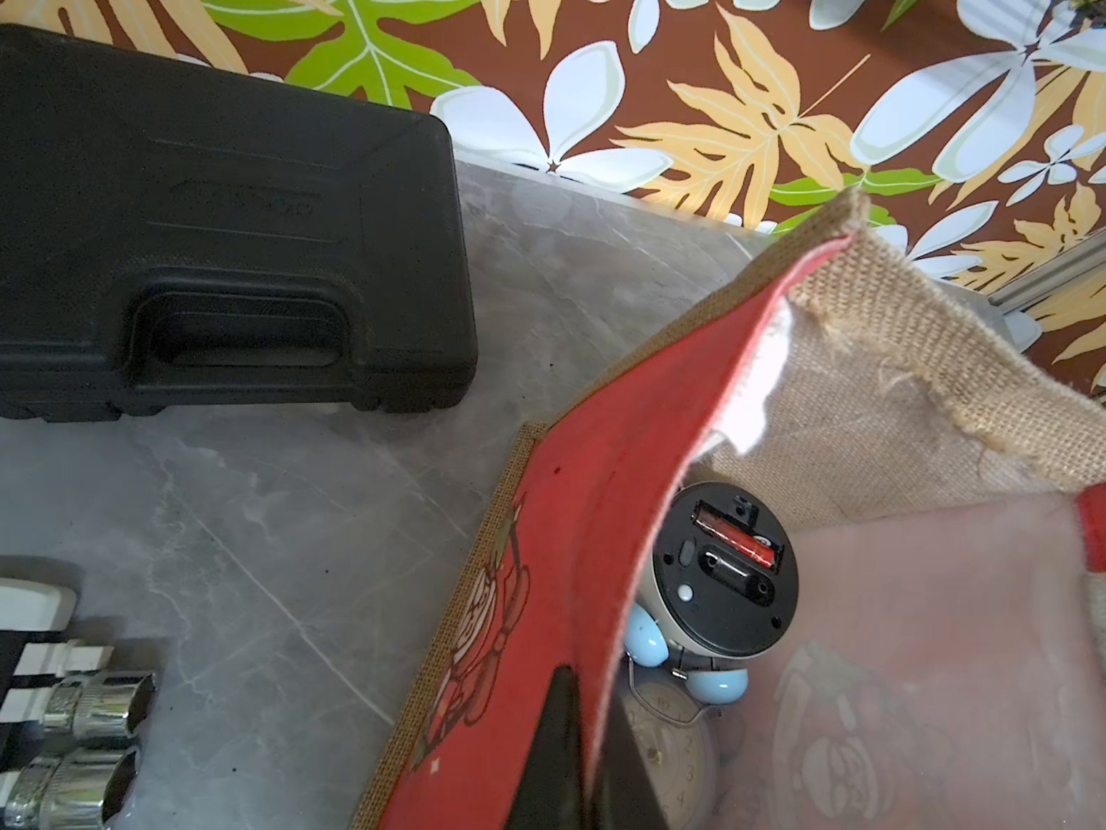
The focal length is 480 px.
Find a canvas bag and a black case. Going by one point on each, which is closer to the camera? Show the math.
Canvas bag: pixel (1018, 651), depth ≈ 18.9 cm
Black case: pixel (197, 234), depth ≈ 24.2 cm
Depths: 18.9 < 24.2
Closer to the camera: canvas bag
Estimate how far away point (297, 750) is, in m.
0.24
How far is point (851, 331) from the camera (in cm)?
14.6
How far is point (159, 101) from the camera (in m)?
0.26
